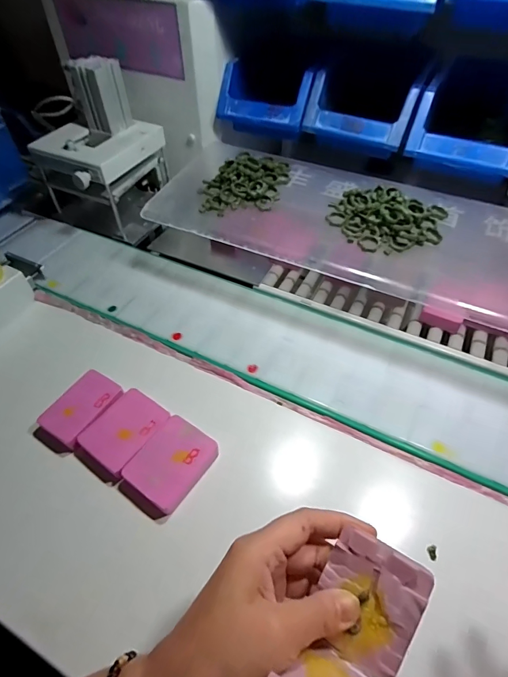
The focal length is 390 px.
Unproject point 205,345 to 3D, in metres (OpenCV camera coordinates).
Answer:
(-0.054, 0.007, 0.429)

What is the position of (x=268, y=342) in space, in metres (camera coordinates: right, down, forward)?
(0.015, 0.005, 0.424)

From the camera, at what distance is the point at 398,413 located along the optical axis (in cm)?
37.1

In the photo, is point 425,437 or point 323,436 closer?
point 425,437

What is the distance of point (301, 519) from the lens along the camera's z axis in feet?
0.80

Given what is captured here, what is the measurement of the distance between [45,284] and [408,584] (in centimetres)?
49.2

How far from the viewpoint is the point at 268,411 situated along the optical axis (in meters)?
0.81

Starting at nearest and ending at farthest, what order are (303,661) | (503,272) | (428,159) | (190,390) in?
(303,661) → (503,272) → (428,159) → (190,390)

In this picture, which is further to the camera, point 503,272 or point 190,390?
point 190,390

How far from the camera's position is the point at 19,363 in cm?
48.2

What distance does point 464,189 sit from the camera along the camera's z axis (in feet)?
2.04

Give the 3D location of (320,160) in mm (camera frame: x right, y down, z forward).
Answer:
(121, -323, 704)

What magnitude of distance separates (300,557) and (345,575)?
0.093 ft

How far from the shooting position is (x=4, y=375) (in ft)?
1.54

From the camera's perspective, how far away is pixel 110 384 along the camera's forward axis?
385 mm

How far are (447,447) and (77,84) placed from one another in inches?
23.50

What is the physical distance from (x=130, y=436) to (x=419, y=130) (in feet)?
1.46

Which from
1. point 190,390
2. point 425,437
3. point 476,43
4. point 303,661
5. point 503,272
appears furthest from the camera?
point 190,390

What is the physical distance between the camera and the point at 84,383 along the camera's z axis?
383 millimetres

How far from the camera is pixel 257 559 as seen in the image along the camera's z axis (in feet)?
0.73

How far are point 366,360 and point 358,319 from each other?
67 millimetres

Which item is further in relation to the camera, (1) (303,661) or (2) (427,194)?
(2) (427,194)

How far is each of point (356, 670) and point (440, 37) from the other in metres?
0.66
